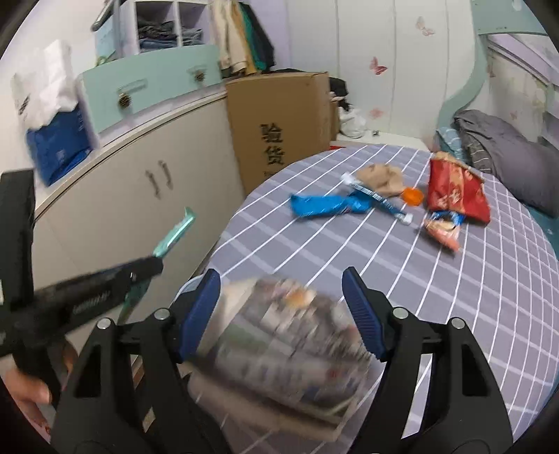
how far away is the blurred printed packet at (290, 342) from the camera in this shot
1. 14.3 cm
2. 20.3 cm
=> 1
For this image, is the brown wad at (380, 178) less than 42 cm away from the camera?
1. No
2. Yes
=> 2
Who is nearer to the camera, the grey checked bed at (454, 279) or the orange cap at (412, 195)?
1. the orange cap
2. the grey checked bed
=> 2
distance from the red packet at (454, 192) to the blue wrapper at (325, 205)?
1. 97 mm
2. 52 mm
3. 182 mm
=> 3
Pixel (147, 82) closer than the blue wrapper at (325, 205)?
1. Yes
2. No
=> 2
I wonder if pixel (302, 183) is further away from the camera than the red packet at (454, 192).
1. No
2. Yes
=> 2
